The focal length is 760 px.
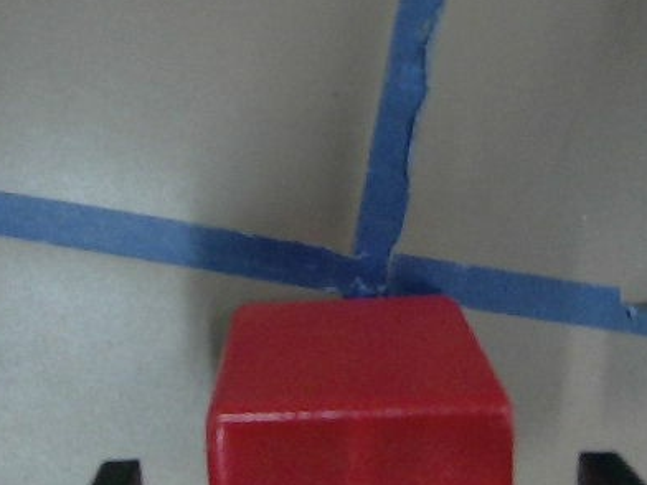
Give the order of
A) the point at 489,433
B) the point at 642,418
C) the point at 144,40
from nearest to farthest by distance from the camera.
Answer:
the point at 489,433
the point at 144,40
the point at 642,418

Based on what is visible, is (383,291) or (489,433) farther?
(383,291)

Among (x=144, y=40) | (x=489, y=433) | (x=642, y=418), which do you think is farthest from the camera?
(x=642, y=418)

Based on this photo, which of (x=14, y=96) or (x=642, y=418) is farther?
(x=642, y=418)

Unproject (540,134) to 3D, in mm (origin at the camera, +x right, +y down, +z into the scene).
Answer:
(45, -23, 159)

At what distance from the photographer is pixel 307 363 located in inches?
5.46

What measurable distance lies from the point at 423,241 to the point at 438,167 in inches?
0.65

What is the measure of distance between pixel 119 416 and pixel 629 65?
134mm

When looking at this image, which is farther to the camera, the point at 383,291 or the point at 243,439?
the point at 383,291

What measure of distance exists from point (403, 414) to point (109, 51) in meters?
0.092

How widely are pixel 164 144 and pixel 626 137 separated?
0.316 feet

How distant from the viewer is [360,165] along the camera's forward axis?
0.160 m

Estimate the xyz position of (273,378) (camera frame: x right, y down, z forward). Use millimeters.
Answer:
(-9, 24, 134)

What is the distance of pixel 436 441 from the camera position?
0.123 meters

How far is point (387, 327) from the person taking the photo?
0.495 ft

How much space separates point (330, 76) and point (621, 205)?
6.8 cm

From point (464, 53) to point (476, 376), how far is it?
0.065 m

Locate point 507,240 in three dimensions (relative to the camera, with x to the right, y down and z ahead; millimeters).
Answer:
(39, -1, 165)

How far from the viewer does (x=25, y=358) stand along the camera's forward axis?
17.1 centimetres

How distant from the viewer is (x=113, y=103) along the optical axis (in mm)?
156

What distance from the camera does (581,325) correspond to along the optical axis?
0.171 meters

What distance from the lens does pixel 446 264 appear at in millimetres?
167

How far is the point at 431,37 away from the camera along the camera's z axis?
0.153 metres
